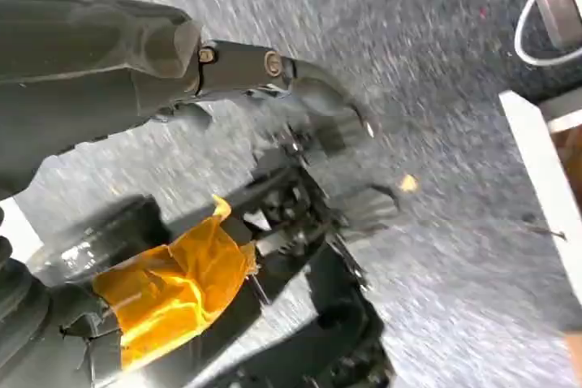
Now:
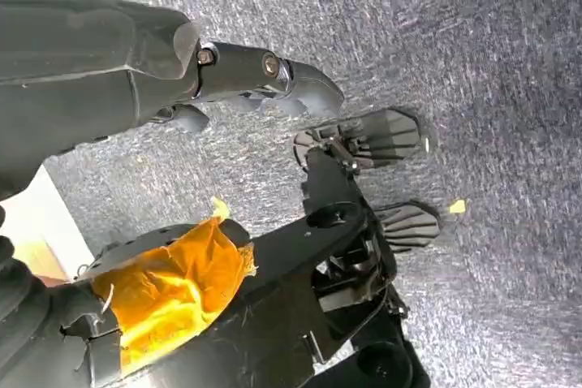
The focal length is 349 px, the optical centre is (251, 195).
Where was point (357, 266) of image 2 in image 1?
[289, 212]
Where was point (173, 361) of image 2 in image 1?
hidden
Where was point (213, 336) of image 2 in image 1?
hidden
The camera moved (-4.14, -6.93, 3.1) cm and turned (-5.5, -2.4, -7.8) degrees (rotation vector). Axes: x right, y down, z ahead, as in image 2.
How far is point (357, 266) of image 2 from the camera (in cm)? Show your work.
In image 1: (289, 212)
Lens distortion: small
Corrected for the turn = (289, 212) rotated by (5.5, 2.4, 7.8) degrees = (303, 185)
Disparity in y = 185 - 266 = -81 px
Pixels from centre = 185 - 195 = -10 px
Depth = (focal length × move down - pixels from centre × move ahead) / disparity = (349 × (-6.93) - (-10) × 3.1) / (-81) = (-2418.57 - (-31)) / (-81) = -2387.57 / (-81) = 29.5 cm
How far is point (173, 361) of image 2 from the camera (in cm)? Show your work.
In image 1: hidden, so can't triangulate
Estimated depth ≈ 21.9 cm
